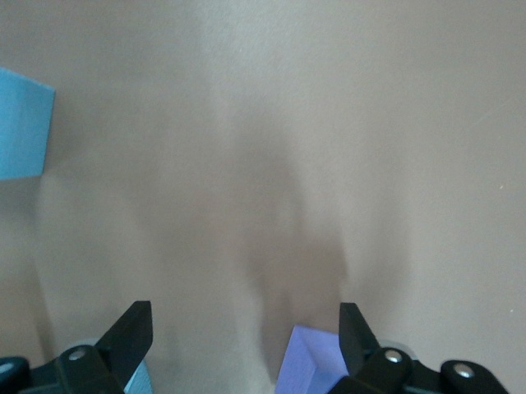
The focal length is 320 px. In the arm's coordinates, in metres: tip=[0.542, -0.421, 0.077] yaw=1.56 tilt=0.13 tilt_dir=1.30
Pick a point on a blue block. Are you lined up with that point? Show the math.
Blue block: pixel (26, 100)
Going straight down, the gripper lands at: (238, 267)
Gap right in the image ≈ -0.126 m
Gap up in the image ≈ 0.122 m
Image right, in the arm's axes = (cos(yaw), sin(yaw)) = (cos(1.56), sin(1.56)) = (0.011, 1.000)
Image up, in the arm's axes = (-sin(yaw), cos(yaw)) = (-1.000, 0.011)
Move = gap right · image right + gap up · image up = -0.126 · (0.011, 1.000) + 0.122 · (-1.000, 0.011) = (-0.123, -0.125) m
Target = tip + move = (0.542, -0.421) + (-0.123, -0.125) = (0.419, -0.546) m
Distance to move = √((-0.123)² + (-0.125)²) = 0.175 m
Lined up (within 0.02 m)? 0.175 ≥ 0.02, so no
